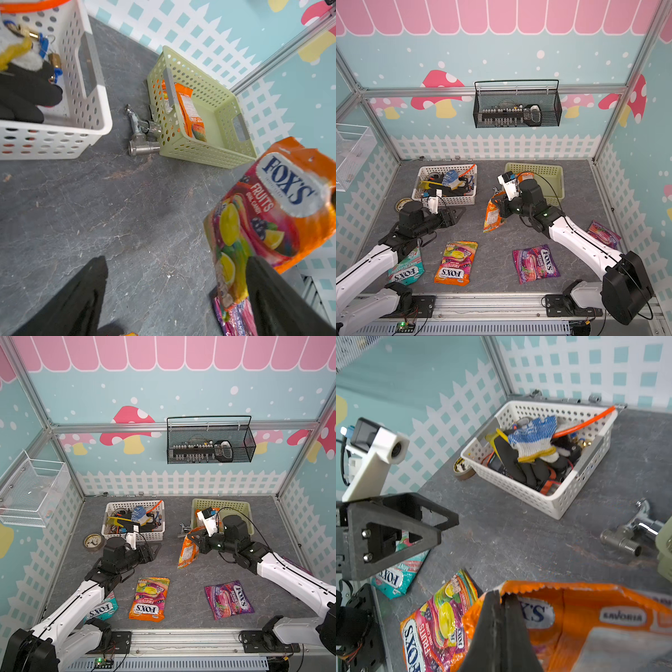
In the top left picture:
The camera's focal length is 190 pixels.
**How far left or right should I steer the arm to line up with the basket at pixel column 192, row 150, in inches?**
Right 1.6 in

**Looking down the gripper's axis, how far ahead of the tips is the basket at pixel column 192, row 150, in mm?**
Roughly 282 mm

